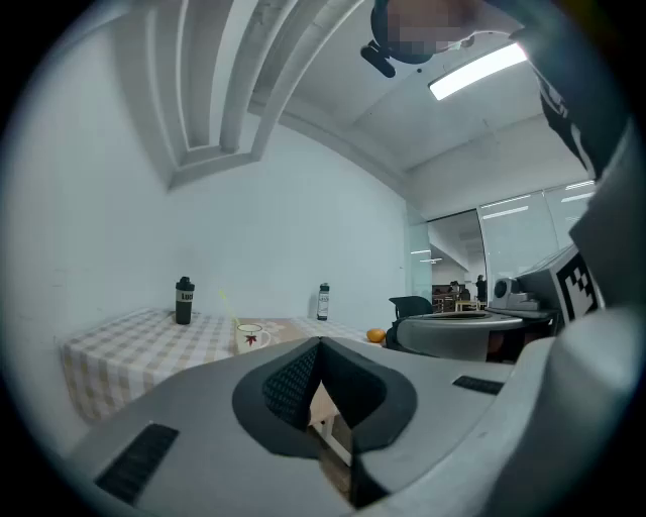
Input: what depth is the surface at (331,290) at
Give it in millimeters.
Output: about 1217mm
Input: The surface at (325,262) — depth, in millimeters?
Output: about 1219mm
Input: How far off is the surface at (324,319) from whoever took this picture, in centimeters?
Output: about 102.9cm
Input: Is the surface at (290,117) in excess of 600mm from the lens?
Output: yes
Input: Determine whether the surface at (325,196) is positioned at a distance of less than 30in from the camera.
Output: no
